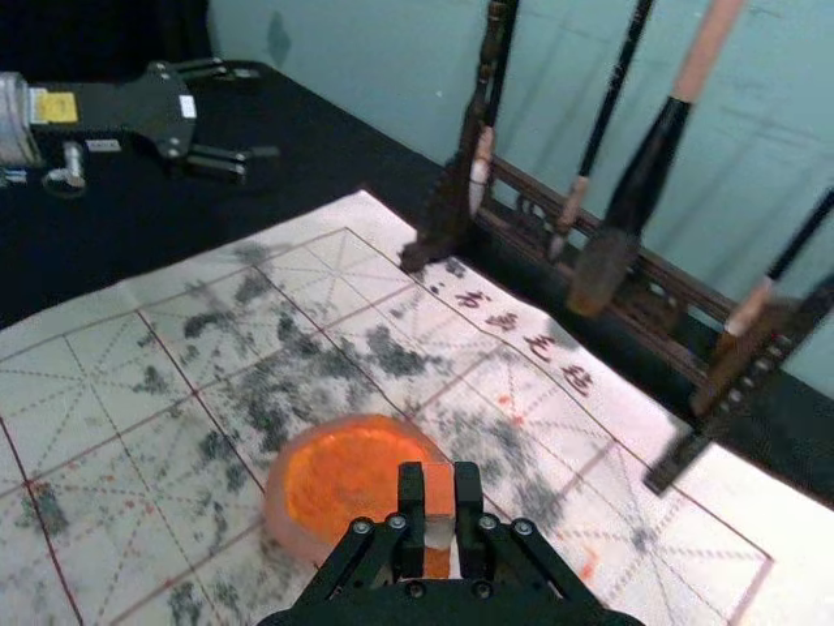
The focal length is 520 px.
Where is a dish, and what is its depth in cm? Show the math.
Location: (342, 474)
Opposite edges: (265, 514), (440, 450)
Size in the image = sqrt((440 - 265)**2 + (514 - 450)**2) = 186 px
Physical size ~ 10.8 cm
Distance from the camera = focal length * physical size / size in the image = 520 * 10.8 / 186 = 30.2 cm
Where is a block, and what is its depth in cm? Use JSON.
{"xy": [439, 489], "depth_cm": 15.6}
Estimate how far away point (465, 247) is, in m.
0.471
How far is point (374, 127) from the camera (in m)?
0.645
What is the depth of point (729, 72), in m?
0.350
